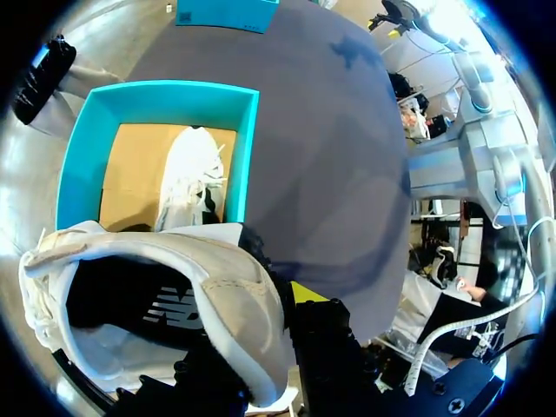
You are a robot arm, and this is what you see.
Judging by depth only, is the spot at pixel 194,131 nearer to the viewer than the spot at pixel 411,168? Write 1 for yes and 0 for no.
1
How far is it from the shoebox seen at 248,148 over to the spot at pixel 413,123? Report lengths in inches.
around 102.3 inches
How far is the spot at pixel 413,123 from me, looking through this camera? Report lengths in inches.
around 67.1 inches
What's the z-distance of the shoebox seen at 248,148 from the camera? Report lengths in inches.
around 8.6 inches
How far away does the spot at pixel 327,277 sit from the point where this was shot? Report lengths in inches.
around 16.7 inches
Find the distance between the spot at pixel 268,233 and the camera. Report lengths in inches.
around 14.7 inches
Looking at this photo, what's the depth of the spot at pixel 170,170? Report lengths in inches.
around 9.3 inches
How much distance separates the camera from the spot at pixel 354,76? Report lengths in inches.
around 19.7 inches
